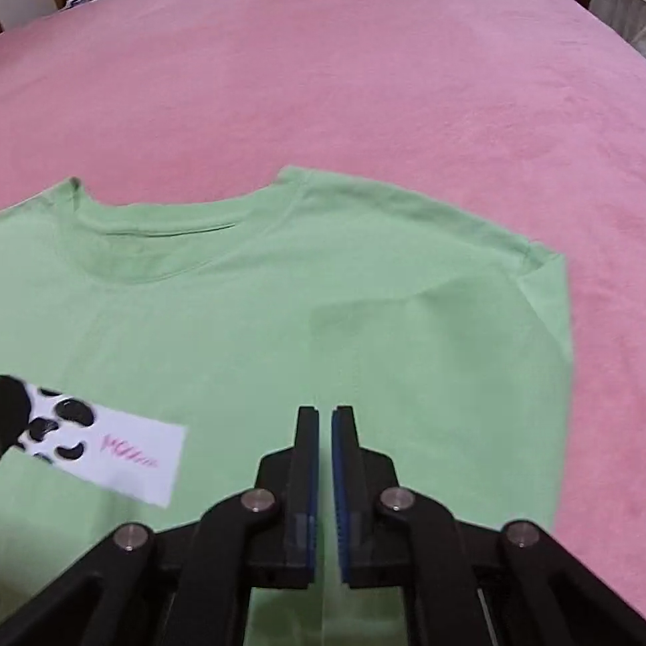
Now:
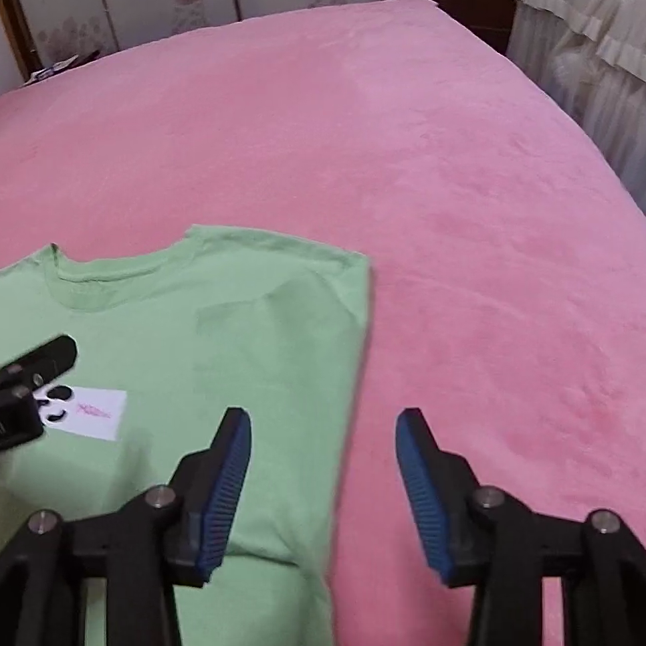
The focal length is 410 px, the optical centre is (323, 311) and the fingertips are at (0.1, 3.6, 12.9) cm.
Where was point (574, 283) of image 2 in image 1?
out of view
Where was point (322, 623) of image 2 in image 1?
out of view
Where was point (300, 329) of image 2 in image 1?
[486, 359]
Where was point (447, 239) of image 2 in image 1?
[630, 241]
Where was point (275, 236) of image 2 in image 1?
[419, 198]
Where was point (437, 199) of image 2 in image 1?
[606, 185]
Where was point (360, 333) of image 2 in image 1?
[568, 373]
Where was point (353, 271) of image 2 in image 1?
[547, 273]
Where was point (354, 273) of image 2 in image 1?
[550, 275]
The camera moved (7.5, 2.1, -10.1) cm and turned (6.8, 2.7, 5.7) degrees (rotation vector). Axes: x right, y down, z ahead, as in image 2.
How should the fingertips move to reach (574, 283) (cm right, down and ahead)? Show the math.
Same point in image 1: out of view, so can't triangulate
Depth ≈ 26.8 cm
Right of the camera ≈ 19.0 cm
Down from the camera ≈ -2.1 cm
Offset = (right, down, depth) − fingertips = (19.0, -2.1, 26.8) − (0.1, 3.6, 12.9) = (18.9, -5.7, 13.9) cm
Would the fingertips close on that exact spot? no
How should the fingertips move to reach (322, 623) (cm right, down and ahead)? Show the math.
Same point in image 1: out of view, so can't triangulate
Depth ≈ 15.8 cm
Right of the camera ≈ 0.0 cm
Down from the camera ≈ 15.3 cm
Offset = (right, down, depth) − fingertips = (0.0, 15.3, 15.8) − (0.1, 3.6, 12.9) = (-0.1, 11.7, 2.9) cm
Would the fingertips close on that exact spot? no
